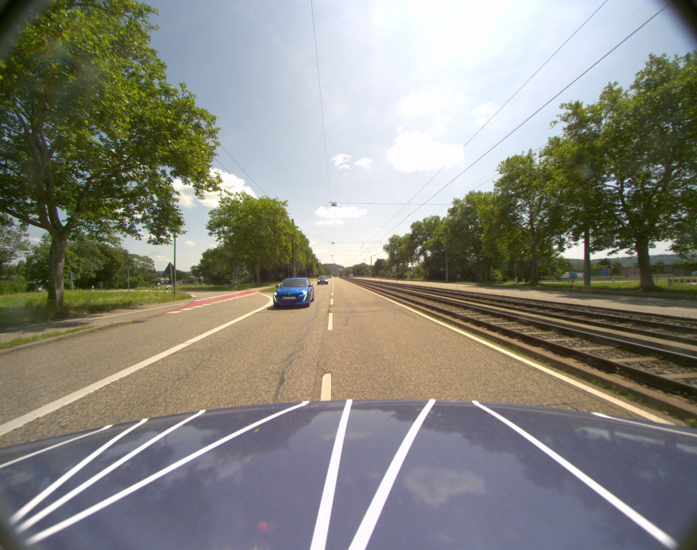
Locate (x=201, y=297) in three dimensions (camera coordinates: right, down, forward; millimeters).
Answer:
(-12577, 1680, 20739)

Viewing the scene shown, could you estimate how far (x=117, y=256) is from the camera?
7312cm

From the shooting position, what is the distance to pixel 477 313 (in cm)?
1101

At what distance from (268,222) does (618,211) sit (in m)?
35.8

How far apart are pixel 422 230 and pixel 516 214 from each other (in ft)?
123

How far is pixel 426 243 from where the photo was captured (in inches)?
2465

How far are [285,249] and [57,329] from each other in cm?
3250

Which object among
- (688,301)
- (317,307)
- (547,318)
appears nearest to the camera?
(547,318)

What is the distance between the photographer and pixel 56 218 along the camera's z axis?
34.5ft

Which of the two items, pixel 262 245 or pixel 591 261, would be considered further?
pixel 262 245

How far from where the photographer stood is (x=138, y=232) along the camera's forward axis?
14912mm

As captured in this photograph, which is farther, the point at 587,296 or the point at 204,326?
the point at 587,296

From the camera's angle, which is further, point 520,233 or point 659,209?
point 520,233

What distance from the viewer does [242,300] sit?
1742cm

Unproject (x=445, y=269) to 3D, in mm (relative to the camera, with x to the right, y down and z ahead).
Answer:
(23216, -1932, 59224)

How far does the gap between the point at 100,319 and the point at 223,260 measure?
986 inches

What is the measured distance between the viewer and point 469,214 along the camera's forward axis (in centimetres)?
4916

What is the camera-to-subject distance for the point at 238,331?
7.58 metres

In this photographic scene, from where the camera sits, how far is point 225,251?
35.5 metres

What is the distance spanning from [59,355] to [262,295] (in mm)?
15513

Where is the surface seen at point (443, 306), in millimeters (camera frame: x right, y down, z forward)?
(5063, 1532, 13296)

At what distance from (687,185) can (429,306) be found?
69.1 feet

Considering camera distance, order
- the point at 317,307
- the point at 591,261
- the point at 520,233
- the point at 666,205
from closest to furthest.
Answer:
the point at 317,307 < the point at 666,205 < the point at 591,261 < the point at 520,233
